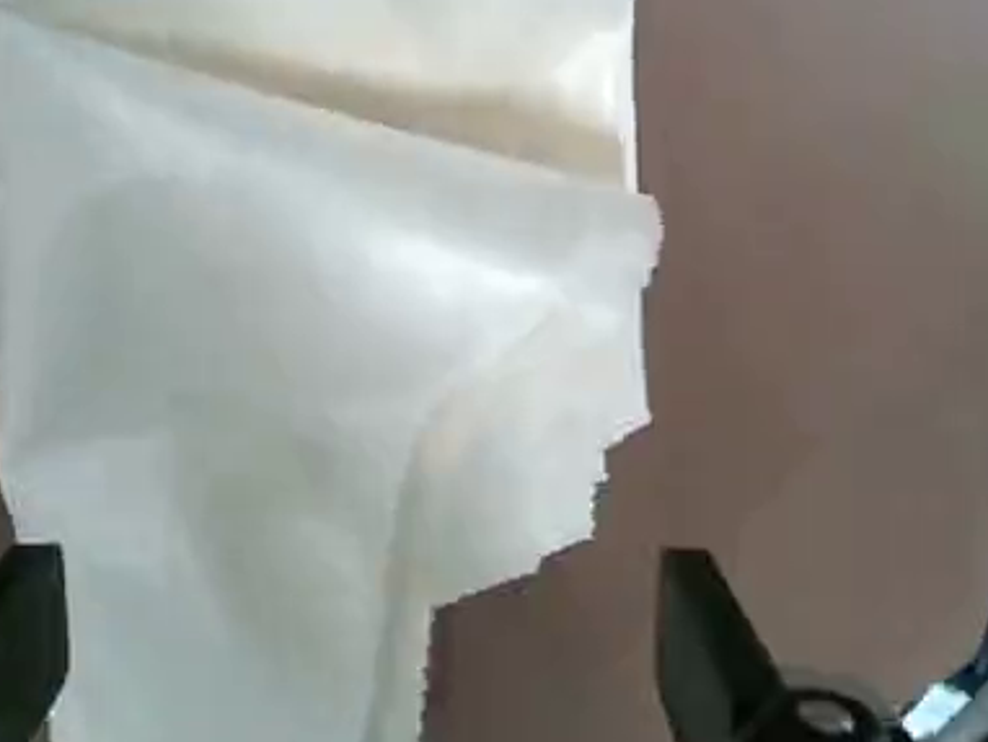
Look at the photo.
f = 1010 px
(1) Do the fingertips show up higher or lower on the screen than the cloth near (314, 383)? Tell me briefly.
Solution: The fingertips are lower in the photo.
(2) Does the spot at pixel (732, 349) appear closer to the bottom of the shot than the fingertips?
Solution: No.
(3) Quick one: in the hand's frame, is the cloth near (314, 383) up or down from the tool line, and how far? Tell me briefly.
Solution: Around 0.2 inches up, I think.
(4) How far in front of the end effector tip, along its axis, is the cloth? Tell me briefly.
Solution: Something like 3.3 inches.
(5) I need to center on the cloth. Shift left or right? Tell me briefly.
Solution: Left, judging by the image.
